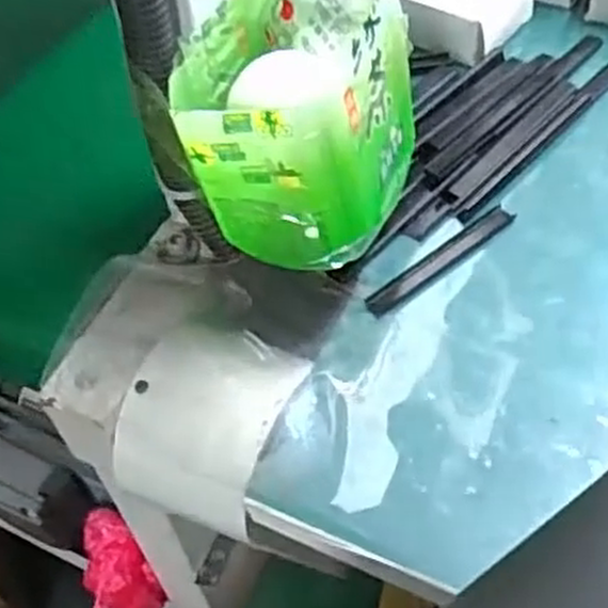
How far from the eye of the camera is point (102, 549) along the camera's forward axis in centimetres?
62.5

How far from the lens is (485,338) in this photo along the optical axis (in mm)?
400

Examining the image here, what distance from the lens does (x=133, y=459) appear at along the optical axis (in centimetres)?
39.1

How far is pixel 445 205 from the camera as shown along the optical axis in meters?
0.449

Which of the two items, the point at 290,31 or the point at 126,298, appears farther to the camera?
the point at 126,298

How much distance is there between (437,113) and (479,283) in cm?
11.6

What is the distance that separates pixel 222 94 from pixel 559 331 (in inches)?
7.41

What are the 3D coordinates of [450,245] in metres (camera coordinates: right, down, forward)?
(0.075, -0.029, 0.438)

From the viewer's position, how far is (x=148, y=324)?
1.359 feet

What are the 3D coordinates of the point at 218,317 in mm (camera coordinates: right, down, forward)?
(-42, 7, 417)

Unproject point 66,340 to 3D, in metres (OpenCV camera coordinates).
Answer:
(-0.113, 0.018, 0.406)

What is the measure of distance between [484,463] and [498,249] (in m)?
0.121

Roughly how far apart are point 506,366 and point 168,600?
382mm

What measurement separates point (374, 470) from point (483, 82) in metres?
0.253

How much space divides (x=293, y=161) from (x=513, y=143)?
18.7cm

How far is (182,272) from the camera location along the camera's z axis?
431 millimetres

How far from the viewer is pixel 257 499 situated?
35.7 cm

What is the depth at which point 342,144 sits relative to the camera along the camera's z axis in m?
0.338

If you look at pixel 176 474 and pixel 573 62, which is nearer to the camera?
pixel 176 474

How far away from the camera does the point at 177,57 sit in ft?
1.141

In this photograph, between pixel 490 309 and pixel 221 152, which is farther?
pixel 490 309

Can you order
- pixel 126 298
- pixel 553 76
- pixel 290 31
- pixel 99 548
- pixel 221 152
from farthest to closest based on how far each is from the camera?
pixel 99 548, pixel 553 76, pixel 126 298, pixel 290 31, pixel 221 152

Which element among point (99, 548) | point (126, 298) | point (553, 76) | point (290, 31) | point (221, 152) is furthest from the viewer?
point (99, 548)
